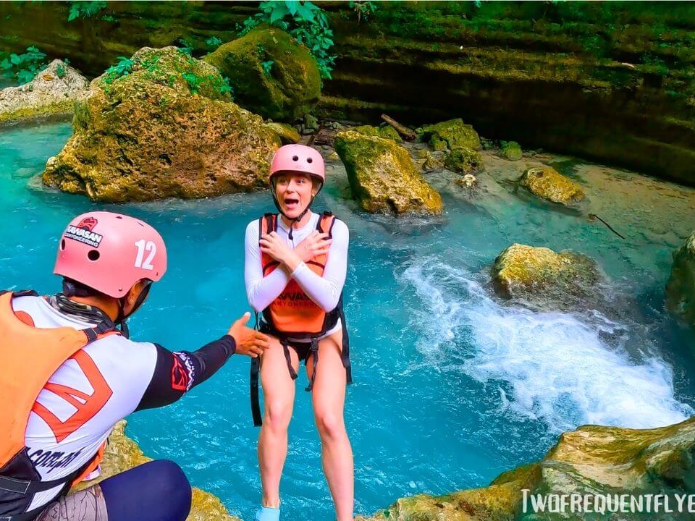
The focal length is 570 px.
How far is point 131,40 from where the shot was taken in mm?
11692

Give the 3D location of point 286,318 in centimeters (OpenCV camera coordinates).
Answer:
(-34, 33, 316)

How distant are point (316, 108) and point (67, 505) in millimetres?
9511

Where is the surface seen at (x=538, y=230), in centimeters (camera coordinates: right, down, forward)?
(242, -38, 735)

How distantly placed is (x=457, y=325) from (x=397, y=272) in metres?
1.07

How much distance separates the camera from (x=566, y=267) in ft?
20.6

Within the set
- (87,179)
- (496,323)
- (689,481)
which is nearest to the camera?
(689,481)

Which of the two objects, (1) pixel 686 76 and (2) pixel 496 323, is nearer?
(2) pixel 496 323

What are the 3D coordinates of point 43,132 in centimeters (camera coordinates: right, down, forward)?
(-521, -219, 942)

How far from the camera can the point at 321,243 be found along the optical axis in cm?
300

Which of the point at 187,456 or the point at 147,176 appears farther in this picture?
the point at 147,176

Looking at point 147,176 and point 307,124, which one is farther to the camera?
point 307,124

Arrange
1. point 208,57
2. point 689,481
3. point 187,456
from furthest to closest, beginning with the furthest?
point 208,57, point 187,456, point 689,481

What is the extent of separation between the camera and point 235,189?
774 centimetres

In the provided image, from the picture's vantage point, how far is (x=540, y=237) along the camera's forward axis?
23.5 feet

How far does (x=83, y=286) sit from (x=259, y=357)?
134 centimetres

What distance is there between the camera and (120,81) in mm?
7142

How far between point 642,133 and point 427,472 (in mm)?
7024

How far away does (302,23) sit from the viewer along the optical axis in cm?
971

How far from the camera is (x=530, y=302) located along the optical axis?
587cm

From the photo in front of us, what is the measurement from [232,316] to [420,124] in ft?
20.8

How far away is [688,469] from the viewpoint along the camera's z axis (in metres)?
2.26

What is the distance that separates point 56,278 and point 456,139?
6.58 metres
